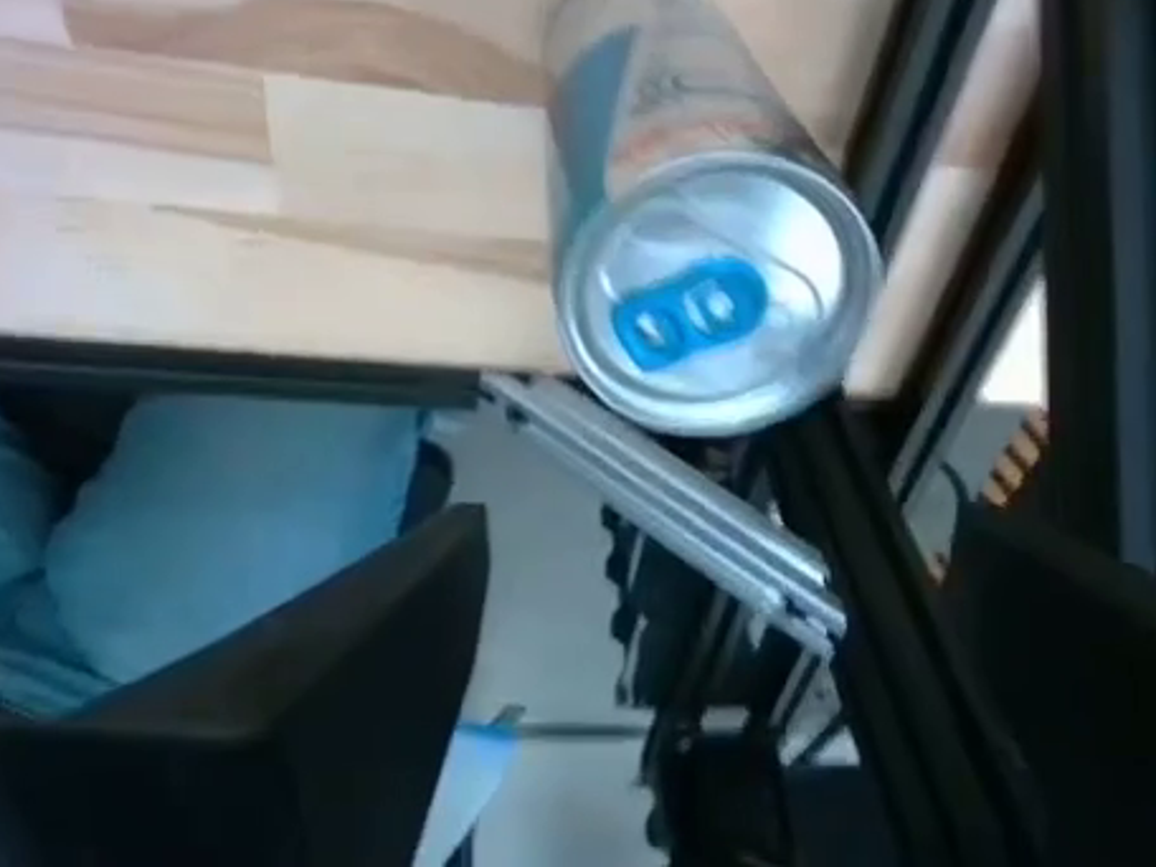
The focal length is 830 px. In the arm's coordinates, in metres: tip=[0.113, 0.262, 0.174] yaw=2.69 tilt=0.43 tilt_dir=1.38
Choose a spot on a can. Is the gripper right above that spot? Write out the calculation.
Can: at (718, 269)
Spot straight below the gripper: (696, 355)
Error right in the image: about 0.004 m
Error up in the image: about 0.015 m
Image right, in the arm's axes = (cos(yaw), sin(yaw)) = (cos(2.69), sin(2.69)) = (-0.900, 0.436)
Image up, in the arm's axes = (-sin(yaw), cos(yaw)) = (-0.436, -0.900)
Move = error right * image right + error up * image up = 0.004 * (-0.900, 0.436) + 0.015 * (-0.436, -0.900) = (-0.010, -0.012) m
Goal = tip + move = (0.113, 0.262) + (-0.010, -0.012) = (0.103, 0.250) m
Length of the move = sqrt((-0.010)^2 + (-0.012)^2) = 0.016 m
Lined up (within 0.02 m)? 0.016 < 0.02, so yes
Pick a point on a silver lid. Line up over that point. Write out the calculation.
Silver lid: at (741, 211)
Spot straight below the gripper: (696, 355)
Error right in the image: about 0.007 m
Error up in the image: about 0.024 m
Image right, in the arm's axes = (cos(yaw), sin(yaw)) = (cos(2.69), sin(2.69)) = (-0.900, 0.436)
Image up, in the arm's axes = (-sin(yaw), cos(yaw)) = (-0.436, -0.900)
Move = error right * image right + error up * image up = 0.007 * (-0.900, 0.436) + 0.024 * (-0.436, -0.900) = (-0.017, -0.019) m
Goal = tip + move = (0.113, 0.262) + (-0.017, -0.019) = (0.096, 0.243) m
Length of the move = sqrt((-0.017)^2 + (-0.019)^2) = 0.025 m
Already lined up (within 0.02 m)? 0.025 >= 0.02, so no
